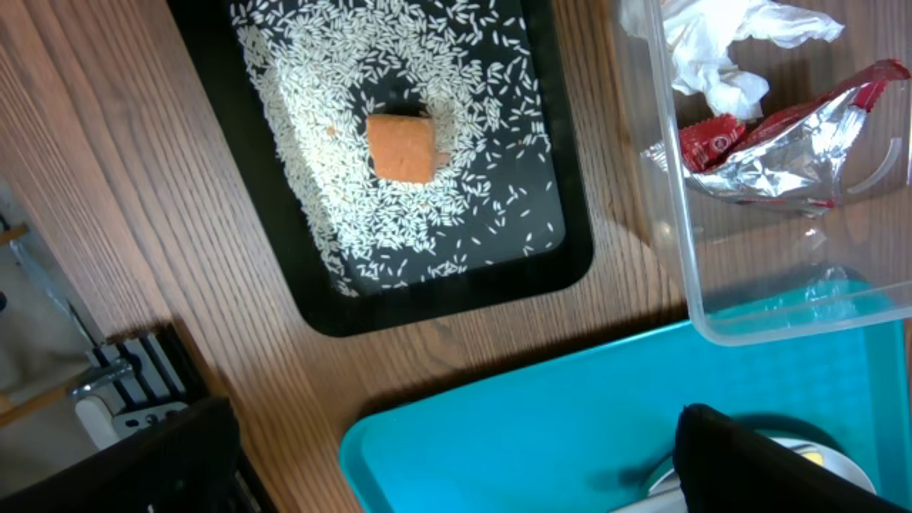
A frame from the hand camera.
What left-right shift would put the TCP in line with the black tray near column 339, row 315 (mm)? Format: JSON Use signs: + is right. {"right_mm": -80}
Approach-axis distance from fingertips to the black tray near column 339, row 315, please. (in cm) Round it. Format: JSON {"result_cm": 19}
